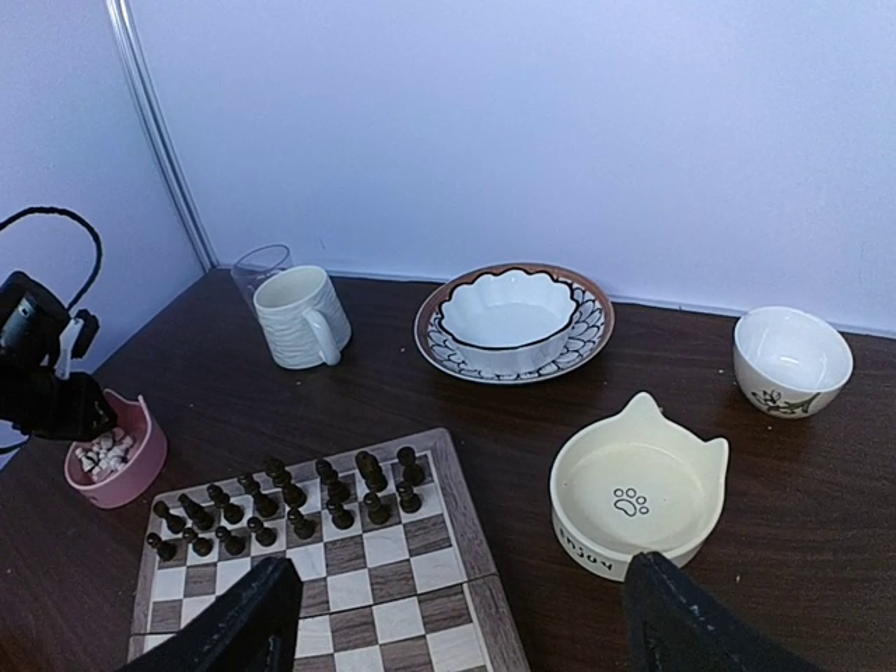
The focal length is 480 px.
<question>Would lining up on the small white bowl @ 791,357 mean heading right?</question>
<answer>yes</answer>
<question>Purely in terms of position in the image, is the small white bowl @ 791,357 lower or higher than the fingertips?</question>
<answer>higher</answer>
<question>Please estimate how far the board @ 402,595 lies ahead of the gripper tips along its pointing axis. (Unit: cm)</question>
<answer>approx. 12.3 centimeters</answer>
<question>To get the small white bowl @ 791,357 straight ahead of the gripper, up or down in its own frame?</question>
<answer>down</answer>
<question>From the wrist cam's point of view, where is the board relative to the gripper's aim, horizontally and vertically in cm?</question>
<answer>left 3.7 centimeters and down 18.4 centimeters</answer>
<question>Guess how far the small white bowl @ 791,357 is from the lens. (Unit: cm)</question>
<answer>approx. 37.9 centimeters</answer>
